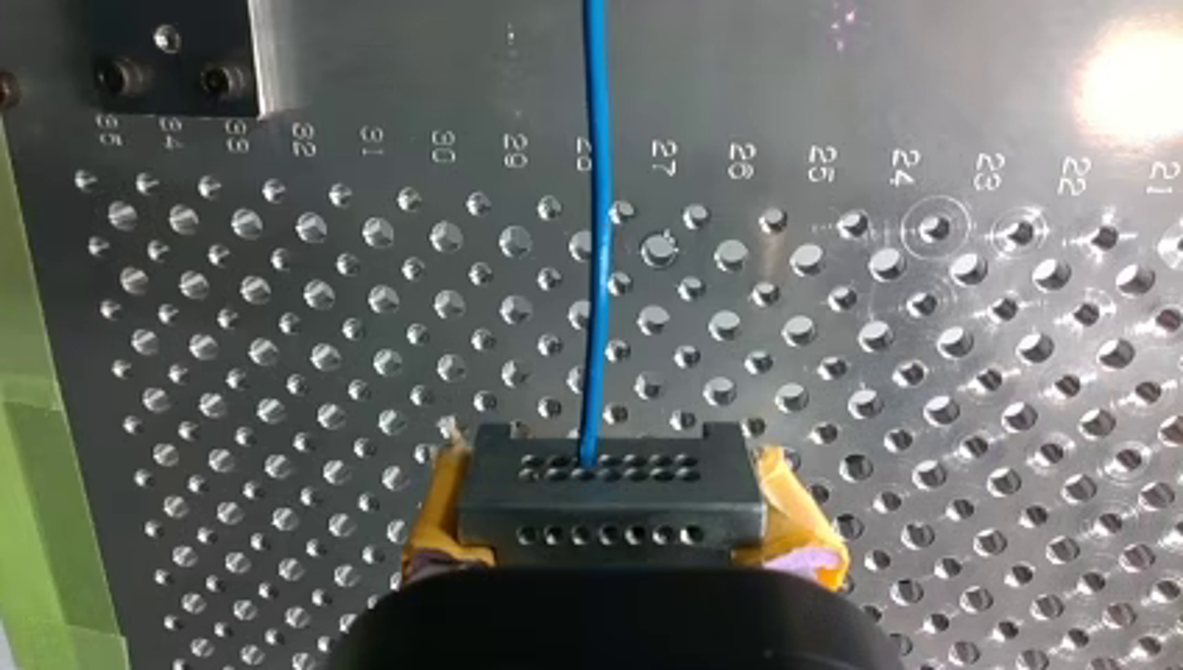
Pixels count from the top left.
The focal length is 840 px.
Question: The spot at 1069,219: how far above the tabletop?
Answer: 0.0 in

